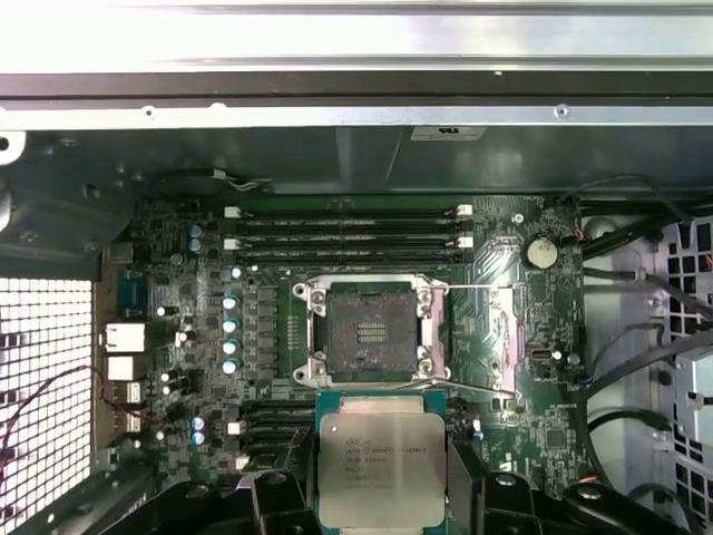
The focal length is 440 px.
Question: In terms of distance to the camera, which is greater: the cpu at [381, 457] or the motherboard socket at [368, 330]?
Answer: The motherboard socket

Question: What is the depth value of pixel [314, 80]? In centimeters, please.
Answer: Roughly 14.5 cm

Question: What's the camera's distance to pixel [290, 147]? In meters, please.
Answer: Roughly 0.203 m

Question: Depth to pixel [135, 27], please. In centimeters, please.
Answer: Roughly 14.6 cm

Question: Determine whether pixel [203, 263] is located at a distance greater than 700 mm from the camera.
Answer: No

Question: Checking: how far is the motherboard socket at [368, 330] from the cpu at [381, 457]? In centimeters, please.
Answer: Roughly 14.5 cm

